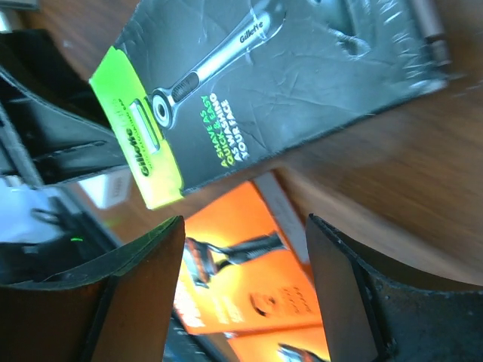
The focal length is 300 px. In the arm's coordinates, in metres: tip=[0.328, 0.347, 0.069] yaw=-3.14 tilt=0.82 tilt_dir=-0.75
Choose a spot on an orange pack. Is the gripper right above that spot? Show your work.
Orange pack: pixel (242, 282)
Going straight down, the gripper lands at: (298, 190)
Offset right in the picture ≈ -0.031 m
Offset up in the picture ≈ -0.075 m
Picture right, in the arm's axes = (cos(yaw), sin(yaw)) = (cos(-3.14), sin(-3.14)) = (-1.000, -0.002)
Picture up, in the arm's axes = (-sin(yaw), cos(yaw)) = (0.002, -1.000)
Move = offset right × picture right + offset up × picture up = -0.031 × (-1.000, -0.002) + (-0.075) × (0.002, -1.000) = (0.031, 0.075) m
Target = tip + move = (0.328, 0.347) + (0.031, 0.075) = (0.359, 0.422) m
Distance to move = √(0.031² + 0.075²) = 0.081 m
Lined up (within 0.02 m)? 0.081 ≥ 0.02, so no
